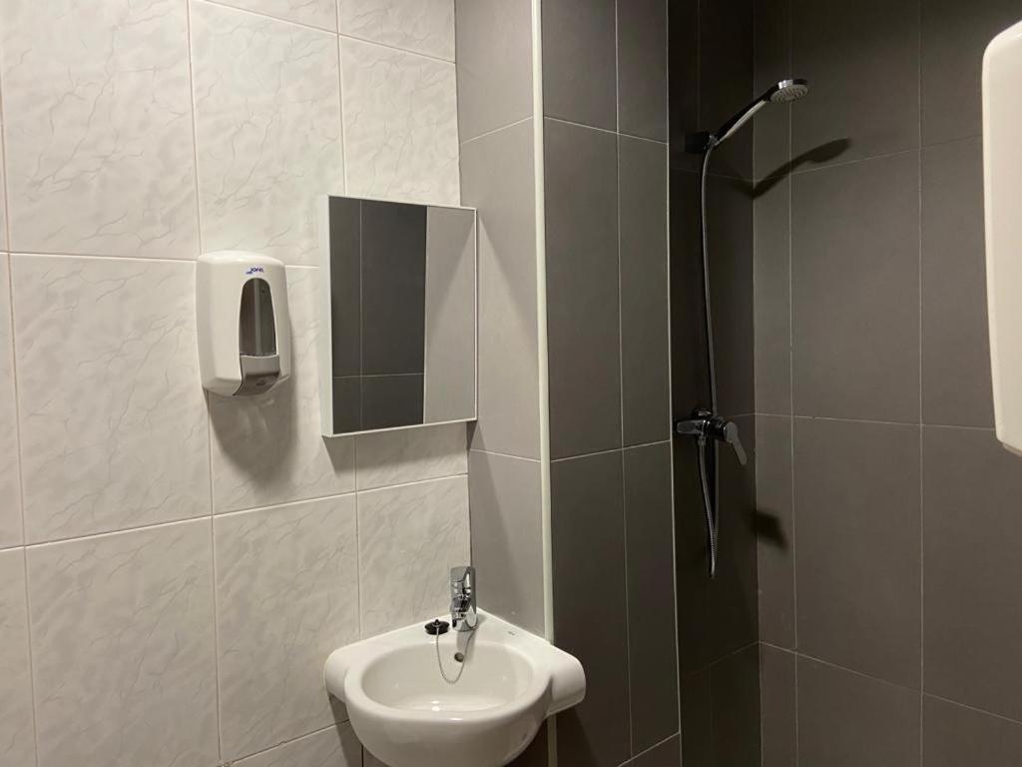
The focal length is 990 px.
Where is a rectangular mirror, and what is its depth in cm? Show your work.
Pixel: (395, 315)
Opposite edges: (395, 427), (397, 203)
Size in pixels = √((397 - 395)² + (427 - 203)²) = 224 px
Physical size ≈ 37.5 cm
Depth = focal length · physical size / size in pixels = 990 · 37.5 / 224 = 165.7 cm
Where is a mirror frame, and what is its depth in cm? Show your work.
Pixel: (329, 328)
Opposite edges: (374, 431), (384, 201)
Size in pixels = √((384 - 374)² + (431 - 201)²) = 230 px
Physical size ≈ 36.8 cm
Depth = focal length · physical size / size in pixels = 990 · 36.8 / 230 = 158.4 cm
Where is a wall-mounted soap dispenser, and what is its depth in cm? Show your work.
Pixel: (243, 323)
Opposite edges: (237, 251), (248, 393)
Size in pixels = √((248 - 237)² + (393 - 251)²) = 142 px
Physical size ≈ 21.0 cm
Depth = focal length · physical size / size in pixels = 990 · 21.0 / 142 = 146.4 cm
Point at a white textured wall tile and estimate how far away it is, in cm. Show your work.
Pixel: (109, 394)
Opposite edges: (98, 260), (119, 527)
Size in pixels = √((119 - 98)² + (527 - 260)²) = 268 px
Physical size ≈ 37.9 cm
Depth = focal length · physical size / size in pixels = 990 · 37.9 / 268 = 140.0 cm
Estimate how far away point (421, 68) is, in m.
1.690
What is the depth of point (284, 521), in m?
1.553
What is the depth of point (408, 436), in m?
1.694
